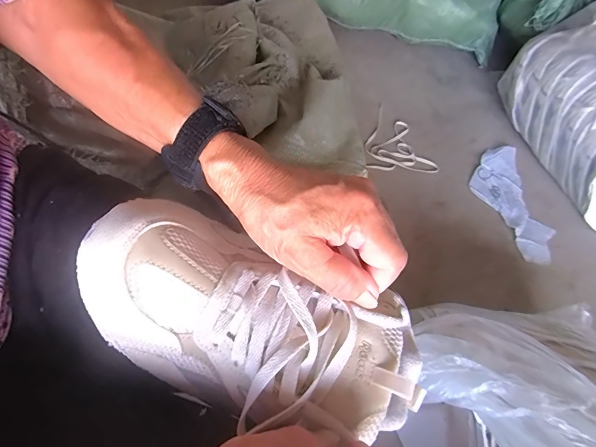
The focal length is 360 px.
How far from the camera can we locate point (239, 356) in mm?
199

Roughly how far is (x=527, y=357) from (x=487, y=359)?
71 mm

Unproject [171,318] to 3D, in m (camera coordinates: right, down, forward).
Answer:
(-0.073, 0.054, 0.198)

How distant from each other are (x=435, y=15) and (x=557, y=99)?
429 mm

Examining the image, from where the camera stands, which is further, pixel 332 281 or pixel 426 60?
pixel 426 60

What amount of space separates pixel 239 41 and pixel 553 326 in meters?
0.649

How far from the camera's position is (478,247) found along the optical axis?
0.742 metres

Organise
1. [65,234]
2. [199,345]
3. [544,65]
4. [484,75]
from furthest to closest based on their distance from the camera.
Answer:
1. [484,75]
2. [544,65]
3. [65,234]
4. [199,345]

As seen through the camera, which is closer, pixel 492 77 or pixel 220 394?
pixel 220 394

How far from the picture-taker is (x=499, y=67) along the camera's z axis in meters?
1.130

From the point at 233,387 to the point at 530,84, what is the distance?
96.1 centimetres

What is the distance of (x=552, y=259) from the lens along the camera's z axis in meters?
0.761

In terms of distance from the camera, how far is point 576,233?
2.593 ft

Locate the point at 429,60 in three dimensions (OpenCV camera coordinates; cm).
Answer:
(38.6, -48.6, 109.9)

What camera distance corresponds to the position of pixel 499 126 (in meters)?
0.962

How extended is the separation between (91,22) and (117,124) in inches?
2.45

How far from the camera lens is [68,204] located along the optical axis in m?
0.234

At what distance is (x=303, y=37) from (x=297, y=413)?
2.419 feet

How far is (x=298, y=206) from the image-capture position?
198mm

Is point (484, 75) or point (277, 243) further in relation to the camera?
point (484, 75)

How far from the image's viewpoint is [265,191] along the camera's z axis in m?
0.202

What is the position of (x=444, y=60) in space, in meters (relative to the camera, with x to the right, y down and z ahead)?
(0.431, -0.486, 1.105)

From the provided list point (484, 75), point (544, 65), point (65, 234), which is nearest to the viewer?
point (65, 234)
